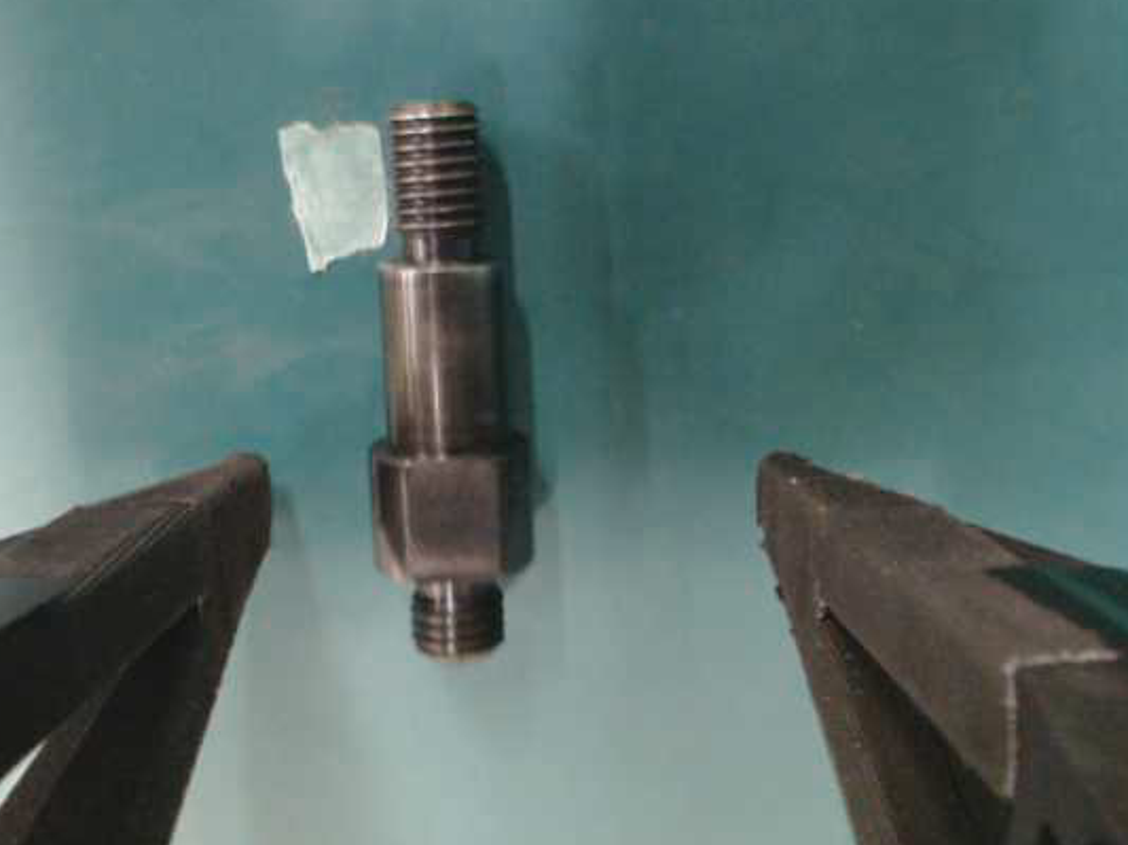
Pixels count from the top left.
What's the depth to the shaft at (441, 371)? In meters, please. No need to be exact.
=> 0.15 m, roughly.
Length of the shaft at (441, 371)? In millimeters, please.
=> around 62 mm
